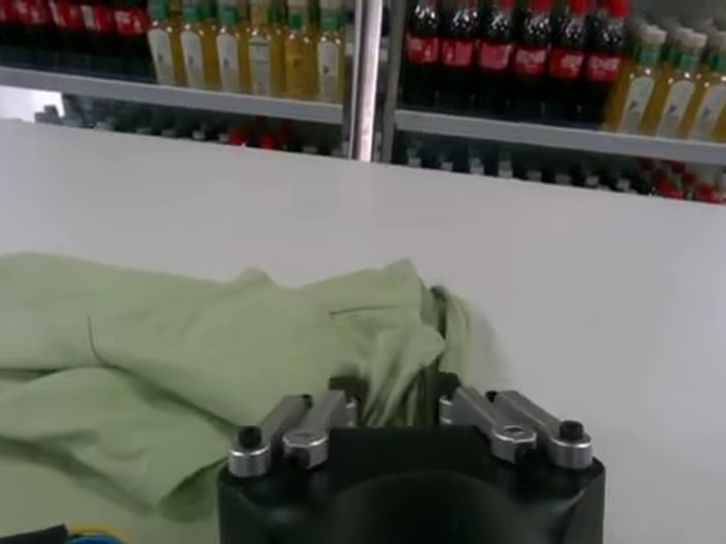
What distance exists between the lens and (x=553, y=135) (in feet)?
3.217

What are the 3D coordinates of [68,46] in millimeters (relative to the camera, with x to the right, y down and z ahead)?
(-635, -487, 1084)

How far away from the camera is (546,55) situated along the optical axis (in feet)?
3.095

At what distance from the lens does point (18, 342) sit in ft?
0.889

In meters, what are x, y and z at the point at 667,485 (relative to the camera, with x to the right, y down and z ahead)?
(0.143, 0.101, 0.222)

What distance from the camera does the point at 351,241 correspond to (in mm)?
397

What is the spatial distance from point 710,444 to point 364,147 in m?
0.800

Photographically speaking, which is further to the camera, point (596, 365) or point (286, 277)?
point (286, 277)

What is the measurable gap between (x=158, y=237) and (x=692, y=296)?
0.411 meters

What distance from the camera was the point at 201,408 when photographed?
0.817ft

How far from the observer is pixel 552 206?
0.476m

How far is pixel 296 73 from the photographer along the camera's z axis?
40.75 inches

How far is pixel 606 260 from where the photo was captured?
394 millimetres

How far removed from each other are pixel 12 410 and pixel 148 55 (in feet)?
3.409

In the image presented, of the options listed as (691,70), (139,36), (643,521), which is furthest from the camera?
(139,36)

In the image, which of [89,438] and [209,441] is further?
[209,441]

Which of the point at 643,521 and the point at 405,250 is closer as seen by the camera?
the point at 643,521

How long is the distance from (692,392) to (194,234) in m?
0.361

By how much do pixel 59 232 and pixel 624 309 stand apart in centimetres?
42.6

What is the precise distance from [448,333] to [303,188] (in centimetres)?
24.6

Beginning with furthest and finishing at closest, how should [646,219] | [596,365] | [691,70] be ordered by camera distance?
[691,70], [646,219], [596,365]

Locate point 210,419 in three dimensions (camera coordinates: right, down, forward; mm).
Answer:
(-78, 76, 254)

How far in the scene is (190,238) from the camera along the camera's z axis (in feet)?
1.272
